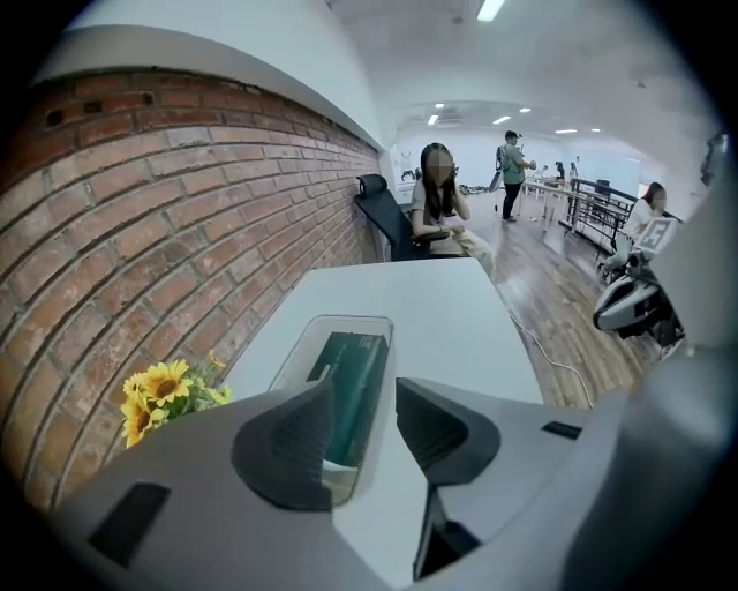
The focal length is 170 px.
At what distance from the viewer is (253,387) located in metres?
0.290

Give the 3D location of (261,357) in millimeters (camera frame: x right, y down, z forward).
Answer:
(-242, 140, 353)

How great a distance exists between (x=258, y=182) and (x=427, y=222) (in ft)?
2.980

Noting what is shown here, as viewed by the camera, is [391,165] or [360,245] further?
[391,165]

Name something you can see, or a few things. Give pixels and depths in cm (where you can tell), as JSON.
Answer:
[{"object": "container", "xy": [345, 323], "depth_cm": 39.1}, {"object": "packet", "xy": [353, 375]}]

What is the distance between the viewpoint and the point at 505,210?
297.8cm

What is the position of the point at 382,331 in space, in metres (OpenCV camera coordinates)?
(0.032, 0.073, 0.349)

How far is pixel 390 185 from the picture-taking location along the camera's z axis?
8.772ft

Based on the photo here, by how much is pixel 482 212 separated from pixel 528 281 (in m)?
2.891

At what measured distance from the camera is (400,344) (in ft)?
1.031

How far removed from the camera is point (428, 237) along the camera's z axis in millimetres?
1000

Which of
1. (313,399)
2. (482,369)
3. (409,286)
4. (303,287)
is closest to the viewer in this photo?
(313,399)

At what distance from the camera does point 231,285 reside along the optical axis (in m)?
0.356

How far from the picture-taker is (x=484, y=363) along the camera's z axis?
0.800 feet

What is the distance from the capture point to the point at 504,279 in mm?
1532

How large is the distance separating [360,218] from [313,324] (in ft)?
3.895

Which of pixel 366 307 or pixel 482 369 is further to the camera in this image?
pixel 366 307

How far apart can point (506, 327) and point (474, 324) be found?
6.6 centimetres
